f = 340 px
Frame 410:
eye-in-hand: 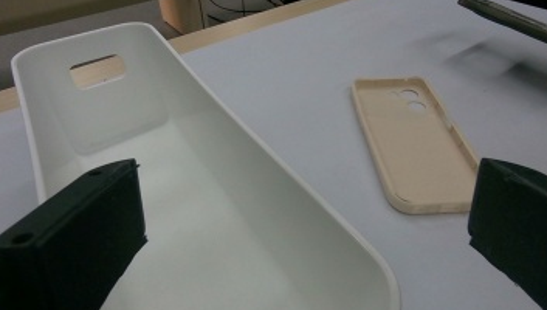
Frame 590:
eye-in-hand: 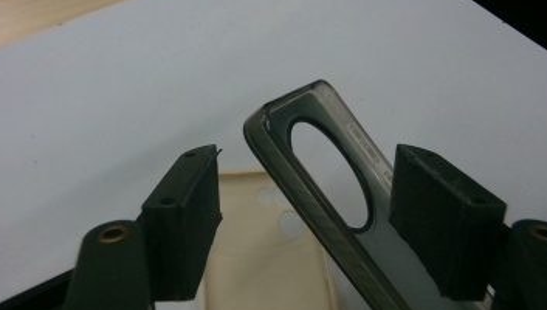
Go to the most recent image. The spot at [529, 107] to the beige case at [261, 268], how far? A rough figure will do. 30 centimetres
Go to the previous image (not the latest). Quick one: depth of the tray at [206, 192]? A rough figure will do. 26 centimetres
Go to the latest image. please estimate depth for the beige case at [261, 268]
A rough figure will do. 22 centimetres
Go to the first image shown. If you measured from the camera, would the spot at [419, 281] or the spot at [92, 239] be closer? The spot at [92, 239]
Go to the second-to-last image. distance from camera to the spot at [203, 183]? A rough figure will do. 27 centimetres
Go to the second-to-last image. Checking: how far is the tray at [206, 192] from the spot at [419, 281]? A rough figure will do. 16 centimetres
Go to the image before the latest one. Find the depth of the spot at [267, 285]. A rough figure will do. 21 centimetres
